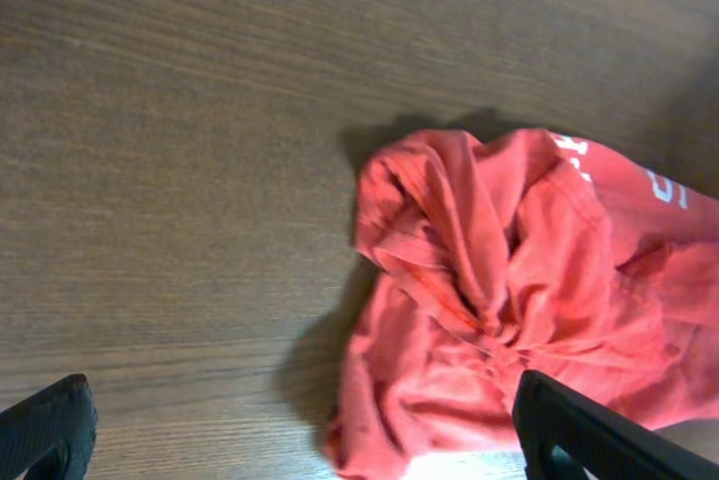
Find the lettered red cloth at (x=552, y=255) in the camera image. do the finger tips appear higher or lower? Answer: lower
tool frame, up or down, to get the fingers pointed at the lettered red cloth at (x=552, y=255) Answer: down
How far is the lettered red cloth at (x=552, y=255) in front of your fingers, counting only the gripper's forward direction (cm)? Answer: 17.8 cm
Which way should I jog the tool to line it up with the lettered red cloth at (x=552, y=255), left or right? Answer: right
